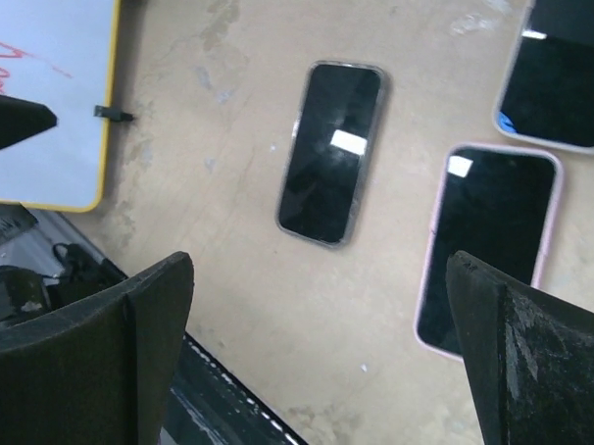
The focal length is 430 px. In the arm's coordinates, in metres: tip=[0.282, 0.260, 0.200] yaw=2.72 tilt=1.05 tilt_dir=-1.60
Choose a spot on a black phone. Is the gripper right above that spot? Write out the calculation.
Black phone: pixel (335, 126)
Going straight down, the gripper lands at: (466, 245)
Gap right in the picture ≈ -0.102 m
Gap up in the picture ≈ 0.097 m
Picture right, in the arm's axes = (cos(yaw), sin(yaw)) = (cos(2.72), sin(2.72)) = (-0.912, 0.409)
Picture up, in the arm's axes = (-sin(yaw), cos(yaw)) = (-0.409, -0.912)
Move = gap right × picture right + gap up × picture up = -0.102 × (-0.912, 0.409) + 0.097 × (-0.409, -0.912) = (0.053, -0.130) m
Goal = tip + move = (0.282, 0.260) + (0.053, -0.130) = (0.335, 0.130) m
Length of the move = √(0.053² + (-0.130)²) = 0.140 m
Lined up (within 0.02 m)? 0.140 ≥ 0.02, so no
